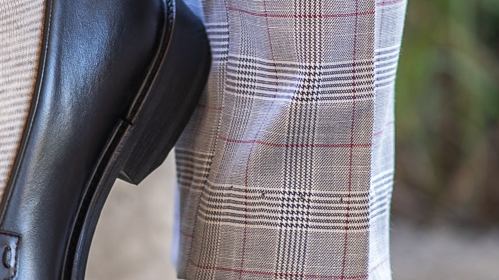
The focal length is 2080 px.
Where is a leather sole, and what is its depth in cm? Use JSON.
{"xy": [133, 167], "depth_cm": 76.9}
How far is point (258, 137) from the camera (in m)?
0.765
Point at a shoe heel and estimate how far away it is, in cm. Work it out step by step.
Pixel: (168, 90)
Edge pixels: (138, 182), (191, 12)
Size in pixels = sqrt((191 - 138)^2 + (182 - 12)^2) = 178 px
Real size: about 6.6 cm
Distance from the camera = focal length * real size / size in pixels = 2080 * 6.6 / 178 = 77.1 cm
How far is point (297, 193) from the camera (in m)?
0.762
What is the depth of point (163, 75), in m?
0.763
